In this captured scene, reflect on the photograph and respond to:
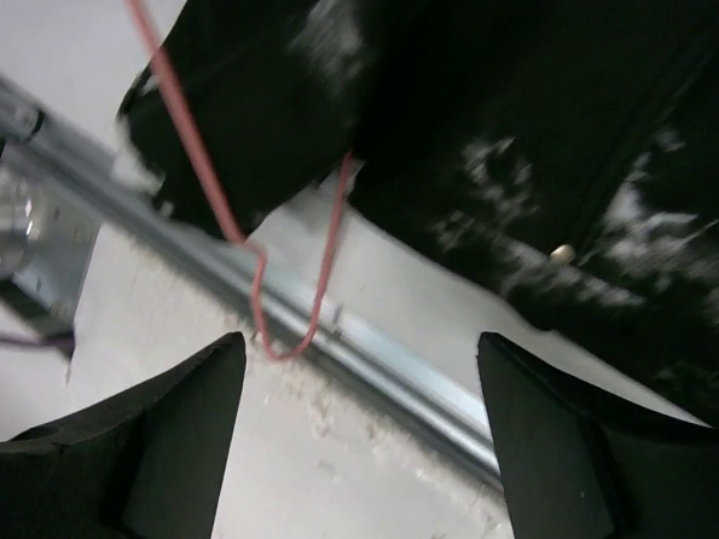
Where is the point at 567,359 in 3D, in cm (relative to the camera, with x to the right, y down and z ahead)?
(9.3, 4.0, 20.9)

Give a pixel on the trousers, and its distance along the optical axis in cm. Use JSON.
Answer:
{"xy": [516, 135], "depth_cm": 19.1}

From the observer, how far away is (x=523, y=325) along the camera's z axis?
21.7 centimetres

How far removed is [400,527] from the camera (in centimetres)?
25.8

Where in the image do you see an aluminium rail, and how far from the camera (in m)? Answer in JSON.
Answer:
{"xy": [395, 371], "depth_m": 0.249}

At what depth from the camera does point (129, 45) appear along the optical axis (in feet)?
0.976

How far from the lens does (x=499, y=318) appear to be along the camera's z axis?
0.735ft

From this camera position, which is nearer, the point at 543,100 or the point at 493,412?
the point at 493,412

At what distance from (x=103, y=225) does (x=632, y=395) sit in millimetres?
326

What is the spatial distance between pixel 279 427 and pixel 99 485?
0.735 ft

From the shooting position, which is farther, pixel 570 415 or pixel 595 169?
pixel 595 169

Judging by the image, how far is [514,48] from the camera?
18.8 centimetres

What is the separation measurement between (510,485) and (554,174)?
122mm

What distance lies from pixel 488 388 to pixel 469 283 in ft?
0.305

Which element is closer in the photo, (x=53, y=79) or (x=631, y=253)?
(x=631, y=253)

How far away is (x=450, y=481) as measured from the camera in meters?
0.243

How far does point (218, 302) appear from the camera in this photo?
0.291m

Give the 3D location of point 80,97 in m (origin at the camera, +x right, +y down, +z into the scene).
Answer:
(-0.189, -0.117, 0.321)

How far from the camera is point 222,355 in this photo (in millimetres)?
126
